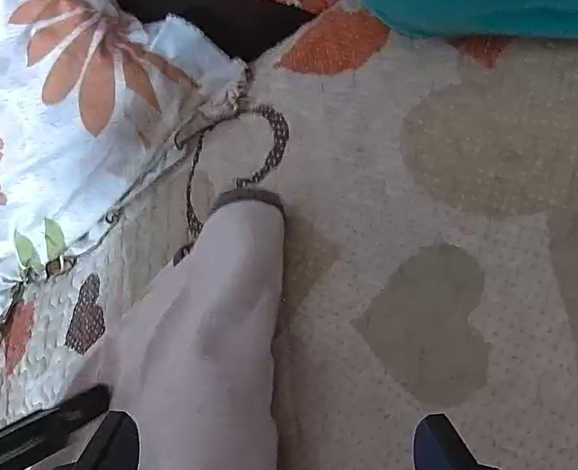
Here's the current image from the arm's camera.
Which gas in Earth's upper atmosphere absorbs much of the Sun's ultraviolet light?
Ozone absorbs much of the Sun's ultraviolet light.
Find the distance between the spot at x=97, y=121 and the grey cuff at x=248, y=202. Reply in plain English.
A string stretched from the spot at x=97, y=121 to the grey cuff at x=248, y=202 would measure 0.187 meters.
Give the depth of the spot at x=554, y=97 relative to the camera. Reply in plain English.
Measured from the camera, the spot at x=554, y=97 is 0.194 meters away.
How far away does the grey cuff at x=248, y=202 sit from the point where this was shot? Reply in plain English.
The distance between the lens and the grey cuff at x=248, y=202 is 0.269 meters.
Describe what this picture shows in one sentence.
A pale pinkish piece of fabric with a darker band at its end lies on patterned bedding, with a white floral fabric item beside it and dark gripper parts at the bottom edge.
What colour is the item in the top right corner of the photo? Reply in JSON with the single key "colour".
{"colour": "teal"}
Of the spot at x=558, y=89 and the white floral pillow at x=27, y=68, which has the smaller depth? Reply in plain English.
Between the white floral pillow at x=27, y=68 and the spot at x=558, y=89, the nearer to the camera turns out to be the spot at x=558, y=89.
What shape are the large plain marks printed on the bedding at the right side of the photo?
Hearts
